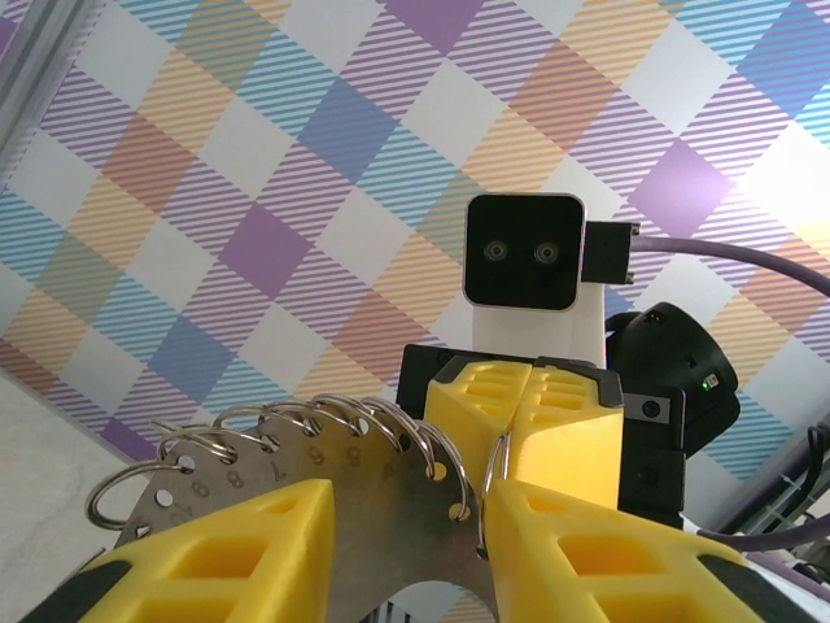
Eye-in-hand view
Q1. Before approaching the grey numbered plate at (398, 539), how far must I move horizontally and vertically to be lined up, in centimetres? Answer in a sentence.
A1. To face the grey numbered plate head-on, the hand should translate 0.3 cm to the left and 1.8 cm down.

